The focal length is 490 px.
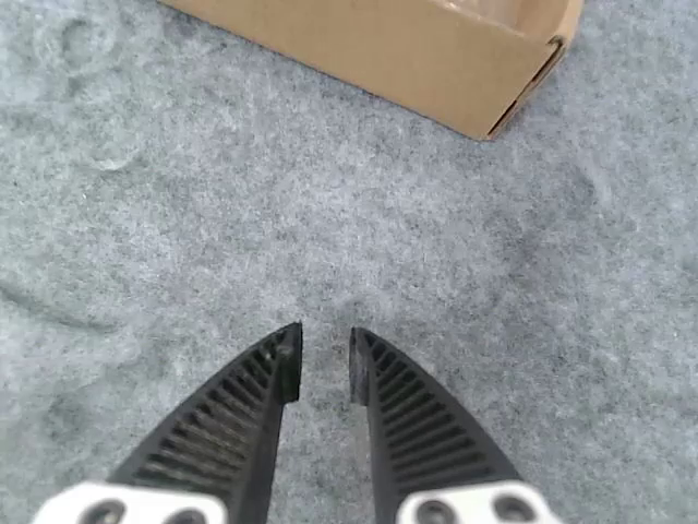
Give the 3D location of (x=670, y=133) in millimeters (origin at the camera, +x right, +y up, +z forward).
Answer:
(122, 50, 193)

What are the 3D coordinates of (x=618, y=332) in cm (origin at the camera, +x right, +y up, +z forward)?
(8.9, -2.4, 16.8)

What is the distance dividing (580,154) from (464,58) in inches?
2.55

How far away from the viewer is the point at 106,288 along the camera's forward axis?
15.0 cm

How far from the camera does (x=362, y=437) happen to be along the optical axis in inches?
5.82

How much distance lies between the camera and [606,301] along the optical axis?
6.70 inches

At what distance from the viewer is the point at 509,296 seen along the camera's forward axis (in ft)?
0.545

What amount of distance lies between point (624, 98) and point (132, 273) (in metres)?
0.192

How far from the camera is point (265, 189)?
16.5 cm

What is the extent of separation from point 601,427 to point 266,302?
0.114m

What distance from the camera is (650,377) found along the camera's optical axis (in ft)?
0.542

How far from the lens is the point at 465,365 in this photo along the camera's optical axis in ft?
0.518

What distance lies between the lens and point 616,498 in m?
0.153

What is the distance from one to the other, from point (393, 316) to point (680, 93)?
15.2 centimetres

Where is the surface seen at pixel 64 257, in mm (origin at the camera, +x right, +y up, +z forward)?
(-89, 2, 151)

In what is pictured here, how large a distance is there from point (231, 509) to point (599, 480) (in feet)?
0.417

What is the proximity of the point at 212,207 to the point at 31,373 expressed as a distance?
0.070 m

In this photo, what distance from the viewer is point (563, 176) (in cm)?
18.1
